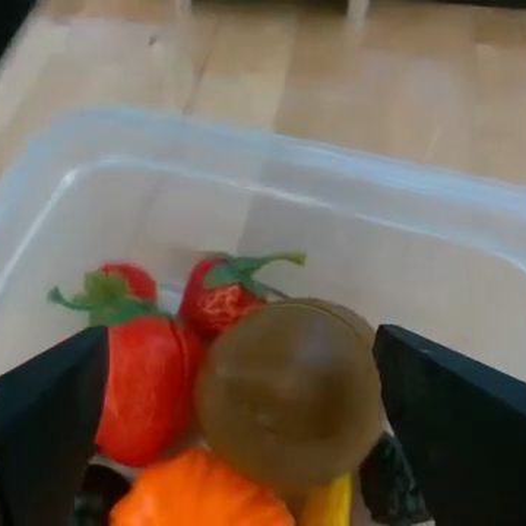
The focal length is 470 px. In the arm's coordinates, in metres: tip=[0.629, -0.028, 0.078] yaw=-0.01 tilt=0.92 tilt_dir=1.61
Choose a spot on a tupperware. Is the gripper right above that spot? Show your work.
Tupperware: pixel (75, 190)
Where the gripper would land: (237, 431)
Error right in the picture ≈ -0.053 m
Error up in the picture ≈ 0.065 m
Picture right, in the arm's axes = (cos(yaw), sin(yaw)) = (cos(-0.01), sin(-0.01)) = (1.000, -0.010)
Picture up, in the arm's axes = (-sin(yaw), cos(yaw)) = (0.010, 1.000)
Move = error right × picture right + error up × picture up = -0.053 × (1.000, -0.010) + 0.065 × (0.010, 1.000) = (-0.052, 0.066) m
Target = tip + move = (0.629, -0.028) + (-0.052, 0.066) = (0.577, 0.038) m
Distance to move = √((-0.052)² + 0.066²) = 0.084 m
Lined up (within 0.02 m)? 0.084 ≥ 0.02, so no
